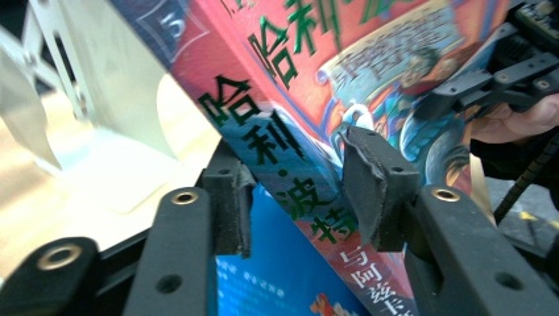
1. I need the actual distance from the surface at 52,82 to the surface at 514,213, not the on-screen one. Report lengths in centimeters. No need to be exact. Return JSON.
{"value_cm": 158}
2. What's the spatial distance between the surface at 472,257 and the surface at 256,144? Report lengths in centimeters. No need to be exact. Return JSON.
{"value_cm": 6}
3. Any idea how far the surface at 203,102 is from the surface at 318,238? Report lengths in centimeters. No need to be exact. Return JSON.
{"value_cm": 7}
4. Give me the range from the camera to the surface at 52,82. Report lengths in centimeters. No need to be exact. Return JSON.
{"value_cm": 30}
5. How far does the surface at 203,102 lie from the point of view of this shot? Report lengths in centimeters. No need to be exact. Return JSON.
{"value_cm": 8}
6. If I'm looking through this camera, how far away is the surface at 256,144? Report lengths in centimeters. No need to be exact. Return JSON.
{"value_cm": 9}
